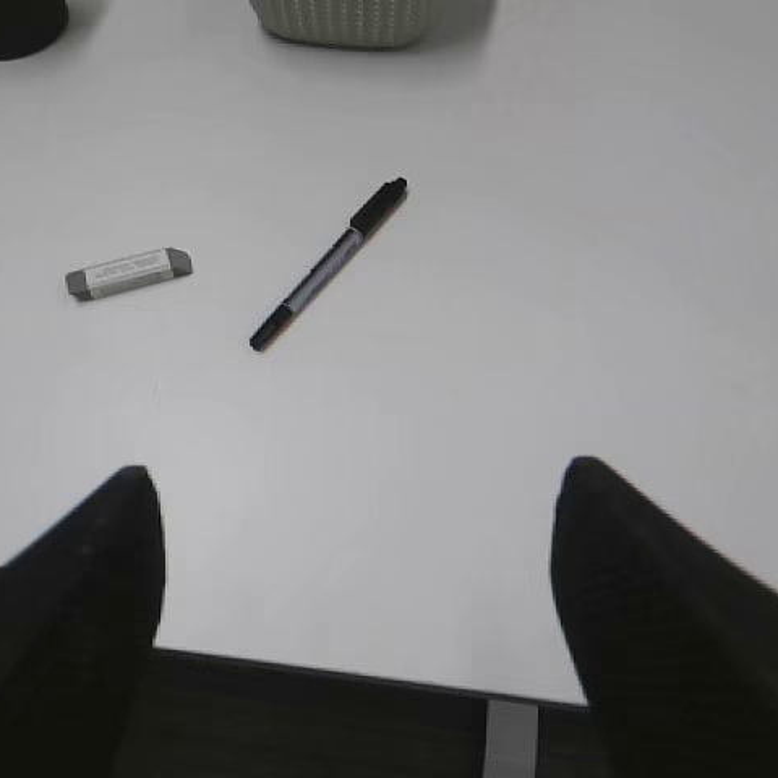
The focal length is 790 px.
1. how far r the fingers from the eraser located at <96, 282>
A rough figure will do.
approx. 34 centimeters
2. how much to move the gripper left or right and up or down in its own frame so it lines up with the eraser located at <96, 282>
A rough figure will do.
left: 14 centimeters, down: 6 centimeters
